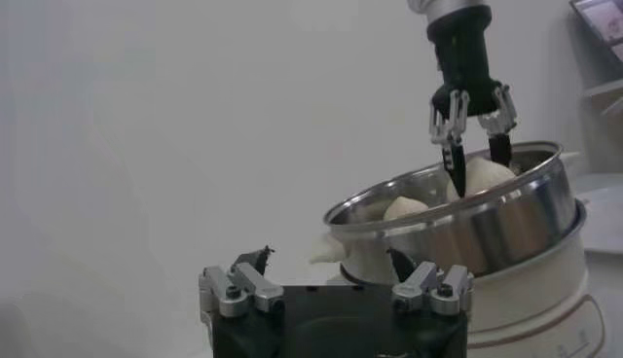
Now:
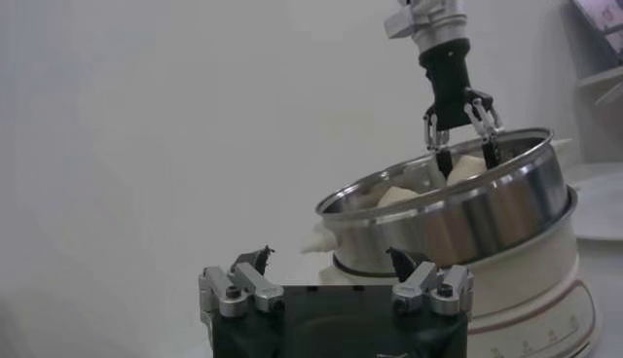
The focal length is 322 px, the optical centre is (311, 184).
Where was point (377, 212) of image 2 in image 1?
[385, 225]
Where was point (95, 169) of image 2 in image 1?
[105, 176]
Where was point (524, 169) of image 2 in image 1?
[533, 184]
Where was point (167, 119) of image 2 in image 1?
[177, 127]
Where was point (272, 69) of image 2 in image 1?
[280, 78]
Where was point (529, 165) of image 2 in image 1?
[538, 180]
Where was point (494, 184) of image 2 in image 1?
[504, 199]
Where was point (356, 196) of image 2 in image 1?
[363, 205]
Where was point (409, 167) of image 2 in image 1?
[416, 177]
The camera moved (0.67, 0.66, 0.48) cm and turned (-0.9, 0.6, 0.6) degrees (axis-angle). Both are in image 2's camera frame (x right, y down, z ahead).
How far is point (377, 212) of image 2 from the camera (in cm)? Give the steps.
Same point in image 1: (385, 225)
Lens distortion: small
Without the rotation = (385, 225) rotated by (0.9, -0.6, -0.6) degrees = (382, 219)
Shift in y = 219 - 212 = 7 px, too small to triangulate
Estimated depth: about 31.0 cm
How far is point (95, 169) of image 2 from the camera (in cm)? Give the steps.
Same point in image 1: (105, 176)
Lens distortion: small
Without the rotation = (105, 176) rotated by (0.9, -0.6, -0.6) degrees = (100, 173)
Shift in x = 100 - 95 = 5 px, too small to triangulate
Estimated depth: about 60.6 cm
